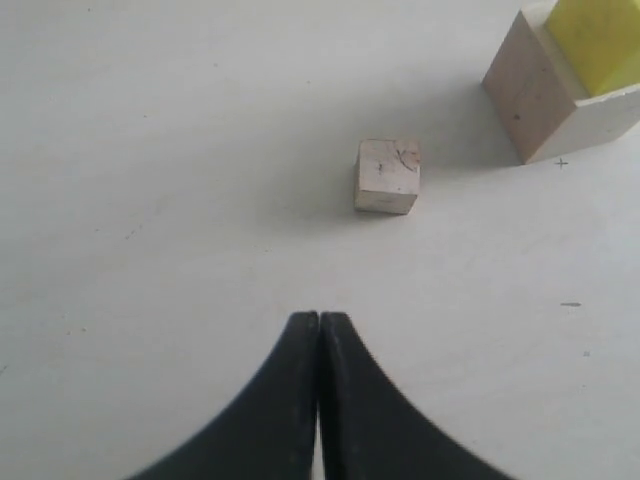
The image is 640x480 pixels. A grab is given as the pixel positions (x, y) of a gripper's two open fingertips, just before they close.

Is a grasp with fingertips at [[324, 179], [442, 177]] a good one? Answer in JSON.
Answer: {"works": true}

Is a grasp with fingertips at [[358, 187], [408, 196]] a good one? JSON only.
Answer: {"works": false, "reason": "too_narrow"}

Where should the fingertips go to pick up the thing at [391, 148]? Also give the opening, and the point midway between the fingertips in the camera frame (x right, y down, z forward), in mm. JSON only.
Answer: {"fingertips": [[340, 183], [426, 187]], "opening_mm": 62, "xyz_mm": [47, -23, 354]}

